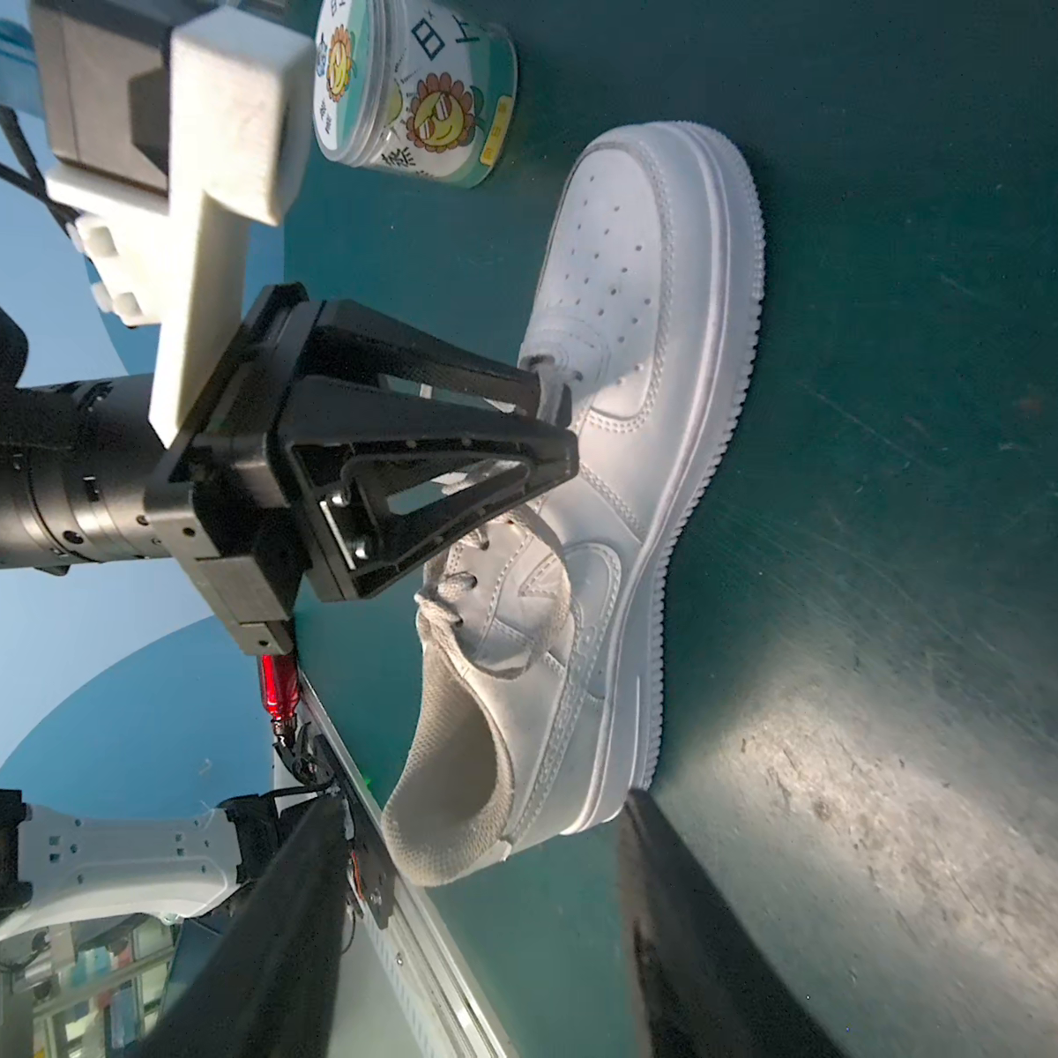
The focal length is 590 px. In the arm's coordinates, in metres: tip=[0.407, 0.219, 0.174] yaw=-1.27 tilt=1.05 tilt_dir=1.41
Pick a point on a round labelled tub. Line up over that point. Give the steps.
Round labelled tub: pixel (410, 91)
Going straight down, the gripper lands at: (903, 636)
Error right in the picture ≈ -0.188 m
Error up in the picture ≈ 0.213 m
Picture right, in the arm's axes = (cos(yaw), sin(yaw)) = (cos(-1.27), sin(-1.27)) = (0.296, -0.955)
Picture up, in the arm's axes = (-sin(yaw), cos(yaw)) = (0.955, 0.296)
Move = error right · picture right + error up · picture up = -0.188 · (0.296, -0.955) + 0.213 · (0.955, 0.296) = (0.148, 0.243) m
Target = tip + move = (0.407, 0.219) + (0.148, 0.243) = (0.555, 0.462) m
Length of the move = √(0.148² + 0.243²) = 0.285 m
Lined up before moving (within 0.02 m)? 0.285 ≥ 0.02, so no
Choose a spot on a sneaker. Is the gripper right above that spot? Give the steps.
Sneaker: pixel (626, 459)
Going straight down, the gripper lands at: (903, 636)
Error right in the picture ≈ -0.064 m
Error up in the picture ≈ 0.050 m
Picture right, in the arm's axes = (cos(yaw), sin(yaw)) = (cos(-1.27), sin(-1.27)) = (0.296, -0.955)
Picture up, in the arm's axes = (-sin(yaw), cos(yaw)) = (0.955, 0.296)
Move = error right · picture right + error up · picture up = -0.064 · (0.296, -0.955) + 0.050 · (0.955, 0.296) = (0.029, 0.076) m
Target = tip + move = (0.407, 0.219) + (0.029, 0.076) = (0.436, 0.295) m
Length of the move = √(0.029² + 0.076²) = 0.081 m
Lined up (within 0.02 m)? 0.081 ≥ 0.02, so no
